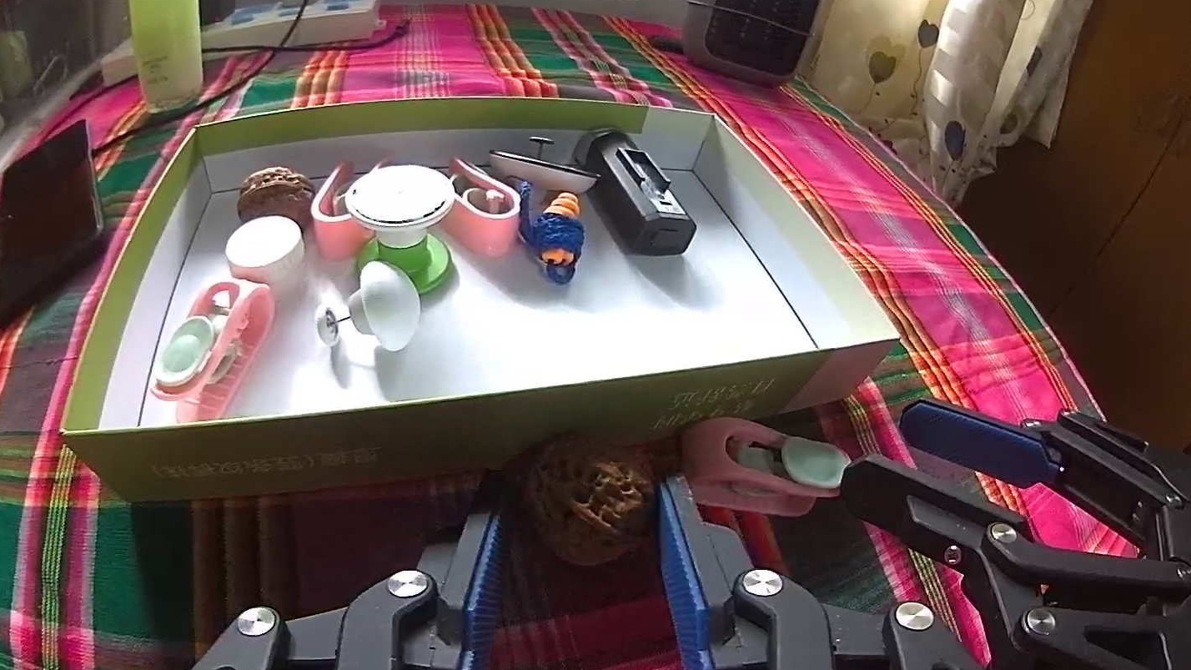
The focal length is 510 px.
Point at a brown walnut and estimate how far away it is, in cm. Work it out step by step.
Position in the image: (591, 510)
Edge pixels: (521, 499), (651, 507)
Apparent size = √((651 - 521)² + (507 - 499)²) = 130 px
Physical size ≈ 2.9 cm
Depth = focal length × physical size / apparent size = 510 × 2.9 / 130 = 11.4 cm
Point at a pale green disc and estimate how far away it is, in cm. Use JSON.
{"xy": [816, 465], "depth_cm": 12.8}
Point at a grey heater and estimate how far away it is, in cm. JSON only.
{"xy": [754, 9], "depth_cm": 34.9}
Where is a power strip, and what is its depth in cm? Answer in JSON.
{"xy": [308, 17], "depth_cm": 28.9}
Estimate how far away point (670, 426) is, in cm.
14.1
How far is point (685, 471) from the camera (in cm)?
13.3
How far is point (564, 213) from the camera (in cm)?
17.4
